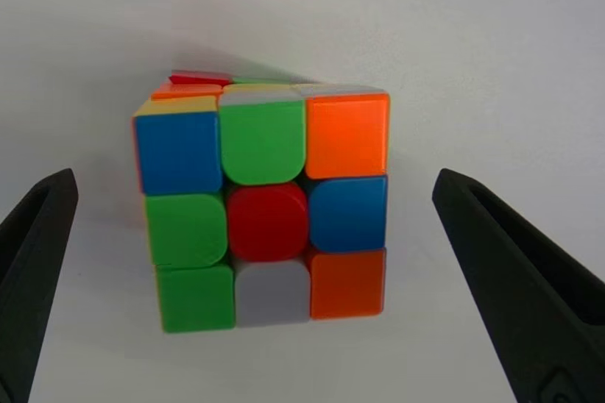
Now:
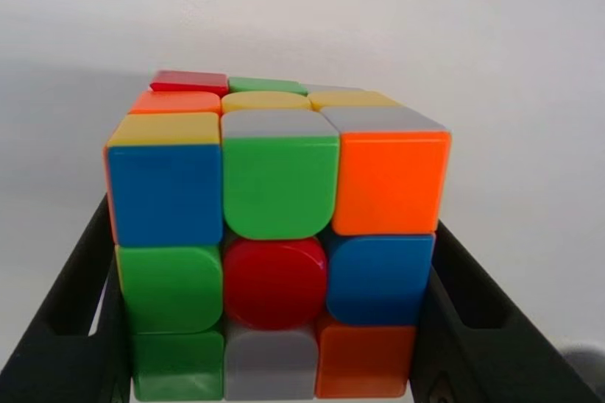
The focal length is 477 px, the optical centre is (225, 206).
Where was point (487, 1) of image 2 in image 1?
[530, 119]
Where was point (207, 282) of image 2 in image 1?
moved
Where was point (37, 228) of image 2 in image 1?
out of view
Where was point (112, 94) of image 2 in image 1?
[84, 152]
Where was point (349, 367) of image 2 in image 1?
on the gripper
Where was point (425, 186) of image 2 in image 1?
moved
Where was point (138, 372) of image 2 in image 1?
on the gripper
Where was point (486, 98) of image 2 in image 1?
hidden
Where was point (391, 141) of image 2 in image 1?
moved
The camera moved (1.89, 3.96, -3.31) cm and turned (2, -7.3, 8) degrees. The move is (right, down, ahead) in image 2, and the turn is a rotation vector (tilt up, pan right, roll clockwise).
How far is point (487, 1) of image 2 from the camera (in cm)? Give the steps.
Same point in image 1: (530, 119)
Lens distortion: small
With the camera's turn undone = (530, 119) rotated by (-2, 7.3, -8) degrees = (605, 79)
Parallax in x = 605 - 487 = 118 px
Pixels from centre = 605 - 225 = 380 px
Depth = (focal length × move right - pixels from centre × move ahead) / parallax = (477 × 1.89 - 380 × (-3.31)) / 118 = (901.53 - (-1257.8)) / 118 = 2159.33 / 118 = 18.3 cm
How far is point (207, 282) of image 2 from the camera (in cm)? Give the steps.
Same point in image 1: it moved, so can't triangulate
Depth ≈ 9.1 cm
